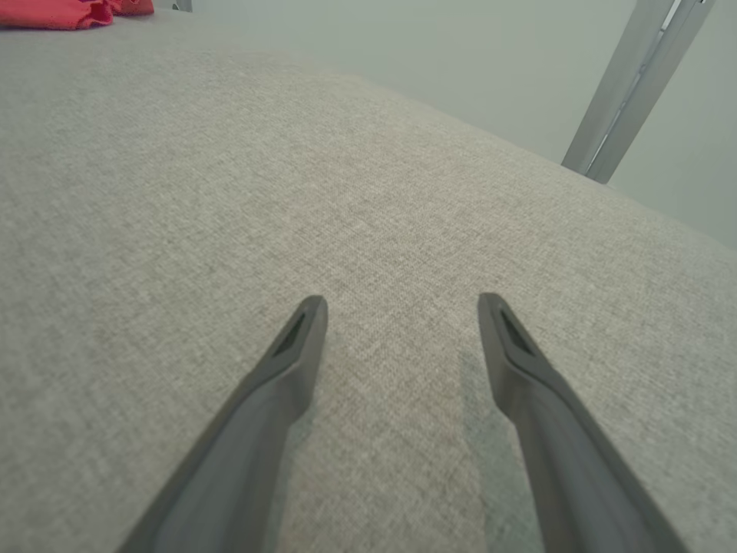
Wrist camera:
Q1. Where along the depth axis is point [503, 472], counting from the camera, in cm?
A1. 9 cm, roughly.

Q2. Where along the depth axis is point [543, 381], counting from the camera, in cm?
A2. 7 cm, roughly.

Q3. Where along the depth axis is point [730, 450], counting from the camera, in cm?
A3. 10 cm, roughly.

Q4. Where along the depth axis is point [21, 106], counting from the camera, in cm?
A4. 20 cm, roughly.

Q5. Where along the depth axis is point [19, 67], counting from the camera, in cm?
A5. 24 cm, roughly.

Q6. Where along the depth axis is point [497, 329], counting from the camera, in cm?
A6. 9 cm, roughly.

